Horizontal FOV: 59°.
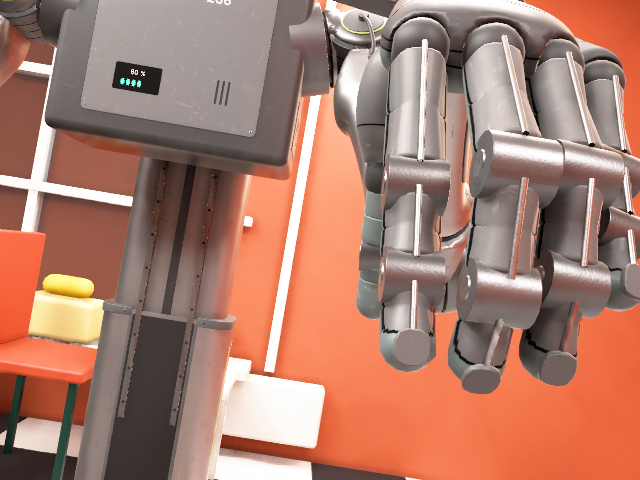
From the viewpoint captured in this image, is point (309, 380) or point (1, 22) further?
point (309, 380)

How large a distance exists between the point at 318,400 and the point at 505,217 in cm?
281.1

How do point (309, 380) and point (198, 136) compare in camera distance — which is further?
point (309, 380)

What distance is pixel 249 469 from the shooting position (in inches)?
107.92

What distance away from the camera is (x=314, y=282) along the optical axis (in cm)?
300.3

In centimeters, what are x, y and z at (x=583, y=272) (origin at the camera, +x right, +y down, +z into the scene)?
(7.1, 0.9, 15.2)

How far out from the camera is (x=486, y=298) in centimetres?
14.5

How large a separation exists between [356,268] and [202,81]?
7.401 feet

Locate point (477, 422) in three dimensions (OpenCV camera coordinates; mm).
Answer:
(840, 973, 3010)

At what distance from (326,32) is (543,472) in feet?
9.580

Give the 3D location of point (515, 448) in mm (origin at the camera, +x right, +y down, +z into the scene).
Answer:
(1044, 1113, 3012)

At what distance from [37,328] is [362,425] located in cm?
169.4

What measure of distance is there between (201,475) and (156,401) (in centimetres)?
15.9

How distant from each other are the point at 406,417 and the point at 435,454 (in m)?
0.250

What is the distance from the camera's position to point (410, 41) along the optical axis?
189 millimetres

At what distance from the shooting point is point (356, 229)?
9.897ft

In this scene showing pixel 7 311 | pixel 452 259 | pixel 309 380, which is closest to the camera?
pixel 452 259

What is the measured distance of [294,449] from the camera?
2.978 metres

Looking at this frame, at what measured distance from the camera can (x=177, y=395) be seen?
1.002m

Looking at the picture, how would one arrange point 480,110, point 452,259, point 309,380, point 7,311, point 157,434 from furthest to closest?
point 309,380 → point 7,311 → point 157,434 → point 452,259 → point 480,110

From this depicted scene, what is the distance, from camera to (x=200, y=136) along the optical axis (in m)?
0.818

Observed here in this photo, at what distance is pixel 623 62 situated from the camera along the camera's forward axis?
308.2 centimetres

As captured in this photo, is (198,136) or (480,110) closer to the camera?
(480,110)
